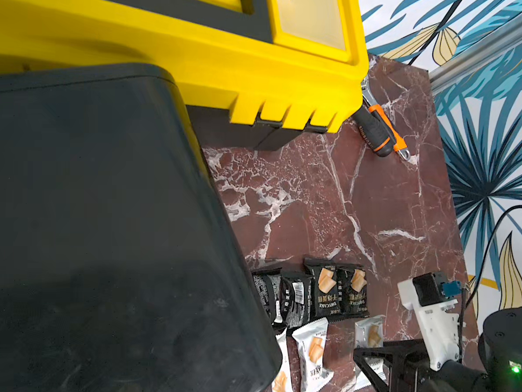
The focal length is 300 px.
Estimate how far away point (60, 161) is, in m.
0.14
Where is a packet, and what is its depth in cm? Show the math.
Pixel: (312, 335)
Edge pixels: (309, 323), (317, 391)
Size in the image = √((317 − 309)² + (391 − 323)²) = 68 px
Real size ≈ 8.5 cm
Depth = focal length × real size ÷ size in the image = 300 × 8.5 ÷ 68 = 37.5 cm
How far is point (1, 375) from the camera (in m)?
0.12
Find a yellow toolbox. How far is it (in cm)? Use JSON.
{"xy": [253, 34], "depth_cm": 21.6}
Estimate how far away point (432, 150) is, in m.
0.64
